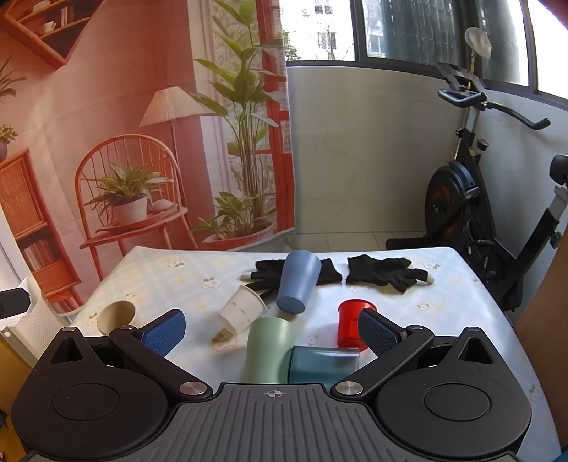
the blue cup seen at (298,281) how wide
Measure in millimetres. roughly 65 mm
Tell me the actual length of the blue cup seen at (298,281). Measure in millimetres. roughly 121 mm
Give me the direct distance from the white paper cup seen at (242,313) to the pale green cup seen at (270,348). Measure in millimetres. roughly 95 mm
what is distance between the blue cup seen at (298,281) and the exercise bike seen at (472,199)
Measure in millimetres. roughly 933 mm
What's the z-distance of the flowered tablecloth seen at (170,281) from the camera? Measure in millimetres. roughly 568 mm
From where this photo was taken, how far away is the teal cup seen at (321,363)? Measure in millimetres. roughly 316 mm
